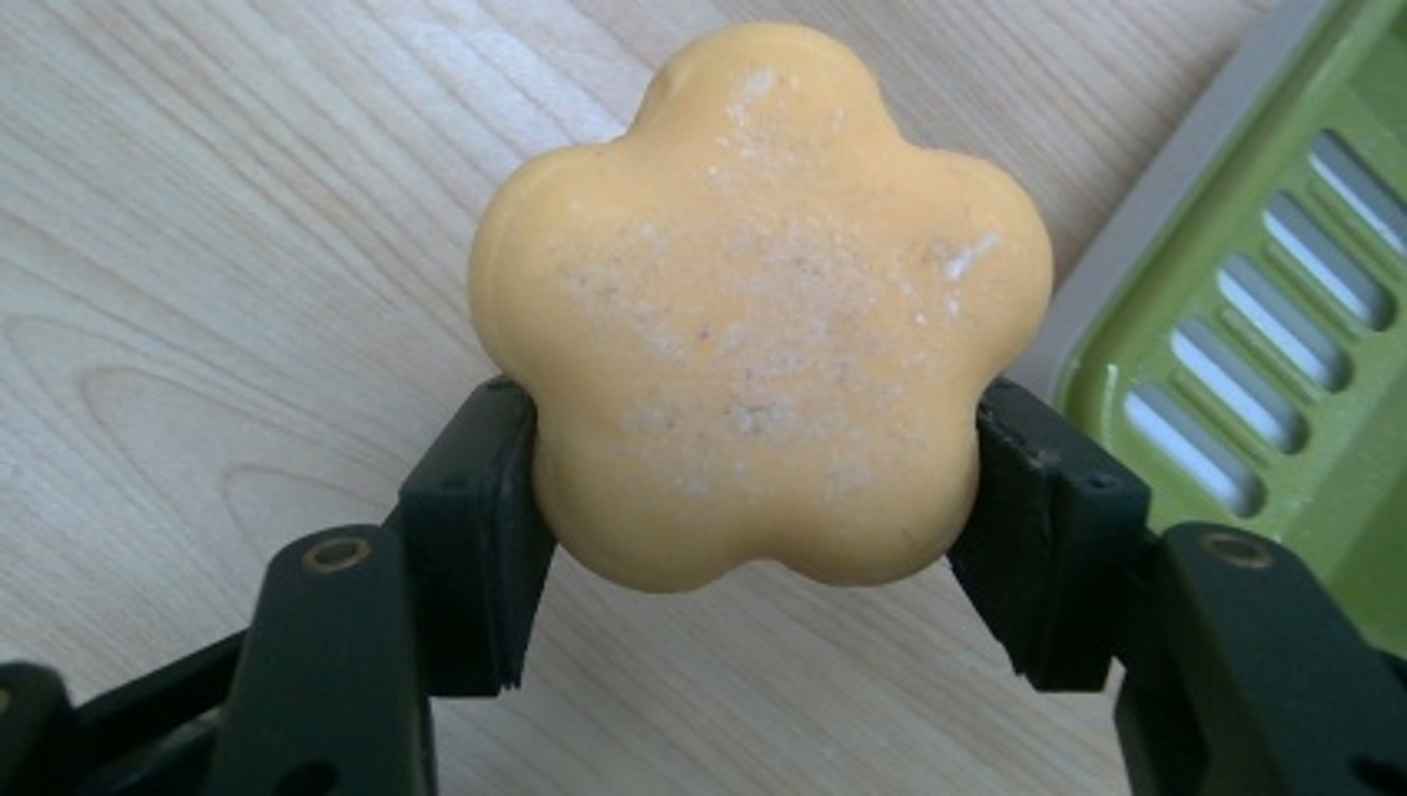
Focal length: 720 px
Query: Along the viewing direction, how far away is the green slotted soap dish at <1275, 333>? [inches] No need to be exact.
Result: 6 inches
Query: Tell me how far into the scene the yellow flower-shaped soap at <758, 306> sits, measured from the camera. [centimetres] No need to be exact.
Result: 7 centimetres
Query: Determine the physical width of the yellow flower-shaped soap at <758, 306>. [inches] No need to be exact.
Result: 2 inches
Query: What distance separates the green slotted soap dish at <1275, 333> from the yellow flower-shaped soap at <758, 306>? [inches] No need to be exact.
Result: 6 inches
